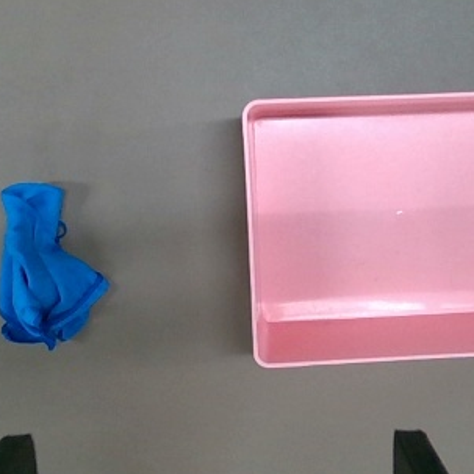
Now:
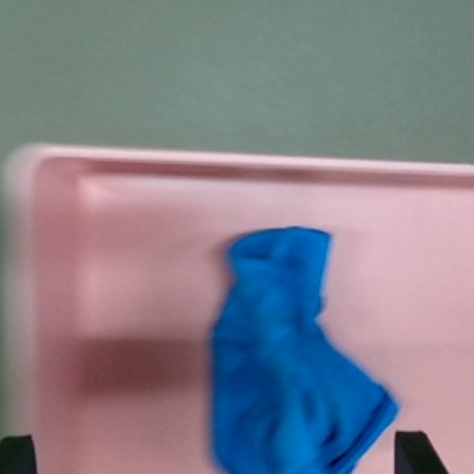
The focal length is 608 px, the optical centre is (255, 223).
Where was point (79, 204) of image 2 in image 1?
[253, 137]
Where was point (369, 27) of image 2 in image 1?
[412, 22]
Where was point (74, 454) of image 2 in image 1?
[260, 281]
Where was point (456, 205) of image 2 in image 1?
[471, 121]
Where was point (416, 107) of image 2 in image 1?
[443, 65]
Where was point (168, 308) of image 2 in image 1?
[307, 194]
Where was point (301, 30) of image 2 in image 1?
[372, 28]
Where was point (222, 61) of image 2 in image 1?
[329, 50]
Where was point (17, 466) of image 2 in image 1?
on the gripper
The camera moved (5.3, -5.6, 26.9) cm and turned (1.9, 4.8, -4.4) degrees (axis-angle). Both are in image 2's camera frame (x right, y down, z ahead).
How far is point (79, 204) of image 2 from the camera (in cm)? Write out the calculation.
Match in image 1: (253, 137)
Lens distortion: small
Corrected for the turn = (253, 137) rotated by (-1.9, -4.8, 4.4) degrees = (208, 155)
Parallax in x = 208 − 79 = 129 px
Pixels from centre = 208 − 255 = -47 px
Depth = (focal length × move right − pixels from centre × move ahead) / parallax = (608 × 5.3 − (-47) × 26.9) / 129 = (3222.4 − (-1264.3)) / 129 = 4486.7 / 129 = 34.8 cm
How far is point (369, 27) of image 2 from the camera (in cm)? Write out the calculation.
Match in image 1: (412, 22)
Lens distortion: small
Corrected for the turn = (412, 22) rotated by (-1.9, -4.8, 4.4) degrees = (371, 58)
Parallax in y = 58 − 27 = 31 px
Pixels from centre = 58 − 223 = -165 px
Depth = (focal length × move down − pixels from centre × move ahead) / parallax = (608 × (-5.6) − (-165) × 26.9) / 31 = (-3404.8 − (-4438.5)) / 31 = 1033.7 / 31 = 33.3 cm
